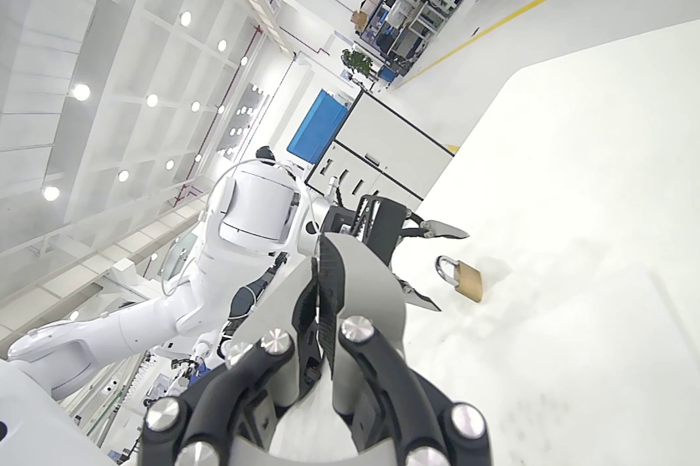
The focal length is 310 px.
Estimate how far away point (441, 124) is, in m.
3.195
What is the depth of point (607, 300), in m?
0.228
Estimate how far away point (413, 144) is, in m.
2.226
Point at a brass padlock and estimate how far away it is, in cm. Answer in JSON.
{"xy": [463, 277], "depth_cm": 36.7}
